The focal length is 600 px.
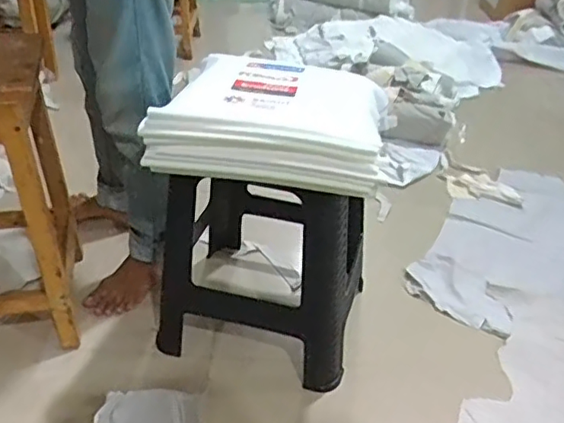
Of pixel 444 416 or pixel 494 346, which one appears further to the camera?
pixel 494 346

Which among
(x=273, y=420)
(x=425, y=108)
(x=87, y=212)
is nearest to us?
(x=273, y=420)

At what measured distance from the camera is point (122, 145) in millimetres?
1067

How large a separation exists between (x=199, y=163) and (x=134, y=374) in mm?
457

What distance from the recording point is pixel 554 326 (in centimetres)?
121.3

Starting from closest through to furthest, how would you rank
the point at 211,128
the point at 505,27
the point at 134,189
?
the point at 211,128 → the point at 134,189 → the point at 505,27

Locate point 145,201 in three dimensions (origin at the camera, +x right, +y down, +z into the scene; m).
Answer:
(-0.258, -0.019, 1.140)

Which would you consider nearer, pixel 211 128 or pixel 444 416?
pixel 211 128

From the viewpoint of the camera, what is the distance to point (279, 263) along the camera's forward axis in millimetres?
1387

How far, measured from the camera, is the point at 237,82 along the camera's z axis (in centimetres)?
98.8

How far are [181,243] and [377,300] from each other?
47.6 centimetres

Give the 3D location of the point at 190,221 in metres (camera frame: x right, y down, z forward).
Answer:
(-0.149, 0.015, 0.978)

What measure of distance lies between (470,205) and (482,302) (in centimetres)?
36.5

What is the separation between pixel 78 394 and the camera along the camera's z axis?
3.492ft

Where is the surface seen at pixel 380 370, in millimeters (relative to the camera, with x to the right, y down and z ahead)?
(192, 311, 1178)

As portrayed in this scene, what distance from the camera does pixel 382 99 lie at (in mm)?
1059

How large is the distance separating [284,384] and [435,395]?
284mm

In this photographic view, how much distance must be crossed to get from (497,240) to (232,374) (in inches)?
30.97

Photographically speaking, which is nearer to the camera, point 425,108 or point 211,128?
point 211,128

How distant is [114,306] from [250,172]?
51.2cm

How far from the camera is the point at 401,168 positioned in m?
1.646

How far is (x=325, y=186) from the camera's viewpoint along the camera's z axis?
84.5 cm

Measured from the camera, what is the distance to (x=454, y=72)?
1952 mm
